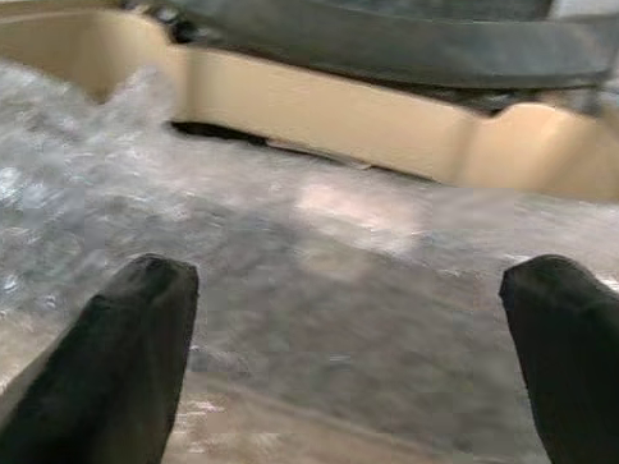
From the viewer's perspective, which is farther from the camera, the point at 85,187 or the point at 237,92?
the point at 237,92

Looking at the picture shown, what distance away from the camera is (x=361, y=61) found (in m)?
0.468

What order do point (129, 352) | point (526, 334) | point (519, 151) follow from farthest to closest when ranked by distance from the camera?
point (519, 151), point (526, 334), point (129, 352)

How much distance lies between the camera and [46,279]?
150 mm

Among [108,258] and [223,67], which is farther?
[223,67]

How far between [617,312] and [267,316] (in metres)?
0.087

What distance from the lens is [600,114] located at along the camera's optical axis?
1.308ft

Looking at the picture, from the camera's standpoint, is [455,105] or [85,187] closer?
[85,187]

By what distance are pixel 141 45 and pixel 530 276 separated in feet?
1.602

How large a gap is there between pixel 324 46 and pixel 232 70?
0.315 ft

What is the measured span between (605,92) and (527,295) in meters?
0.398

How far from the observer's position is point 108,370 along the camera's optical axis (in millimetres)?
64

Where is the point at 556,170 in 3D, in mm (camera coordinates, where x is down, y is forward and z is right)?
(-48, 406, 195)

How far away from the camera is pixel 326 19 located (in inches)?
18.49

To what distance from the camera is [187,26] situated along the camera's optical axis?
50.3 centimetres

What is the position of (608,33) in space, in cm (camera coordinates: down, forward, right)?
(-15.4, 40.2, 23.2)

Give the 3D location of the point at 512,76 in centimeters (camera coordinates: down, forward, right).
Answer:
(-13.1, 43.5, 17.0)

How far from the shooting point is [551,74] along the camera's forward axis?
0.425 meters

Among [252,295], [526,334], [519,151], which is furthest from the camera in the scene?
[519,151]

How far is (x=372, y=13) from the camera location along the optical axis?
45.8 centimetres

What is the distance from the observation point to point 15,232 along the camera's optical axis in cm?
15.0

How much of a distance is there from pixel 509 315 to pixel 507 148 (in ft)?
1.223
